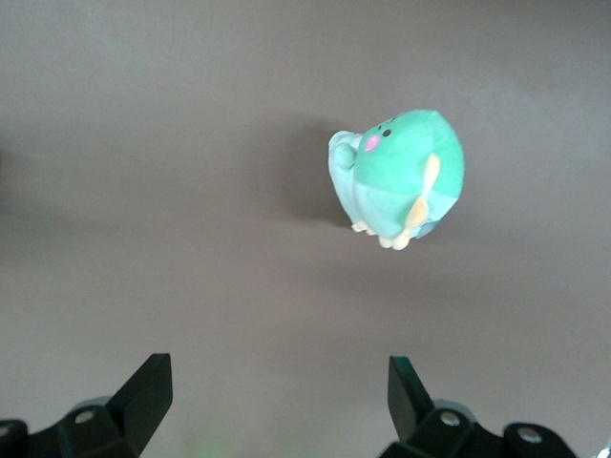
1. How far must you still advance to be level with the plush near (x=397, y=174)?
17.4 cm ahead.
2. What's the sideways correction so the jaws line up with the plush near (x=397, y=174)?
Close to 9.2 cm right.
